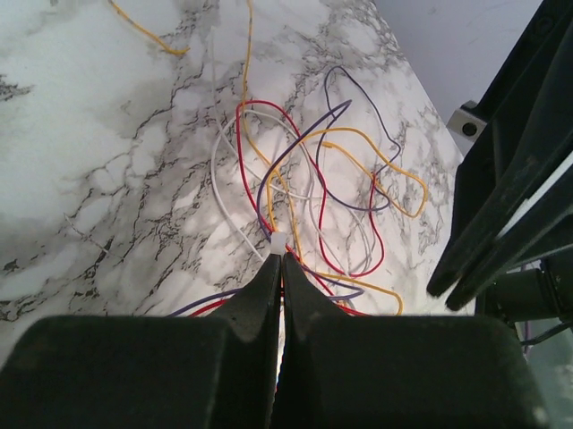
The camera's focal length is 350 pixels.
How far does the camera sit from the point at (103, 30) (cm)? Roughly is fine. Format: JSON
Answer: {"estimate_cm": 19}
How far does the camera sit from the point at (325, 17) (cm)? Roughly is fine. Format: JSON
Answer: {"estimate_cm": 40}
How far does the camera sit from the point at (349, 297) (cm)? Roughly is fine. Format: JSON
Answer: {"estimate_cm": 26}
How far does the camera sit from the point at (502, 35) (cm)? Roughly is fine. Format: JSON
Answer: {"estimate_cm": 57}
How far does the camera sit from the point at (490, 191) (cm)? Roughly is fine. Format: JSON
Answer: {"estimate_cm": 13}
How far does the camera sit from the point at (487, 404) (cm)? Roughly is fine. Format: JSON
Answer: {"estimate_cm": 3}
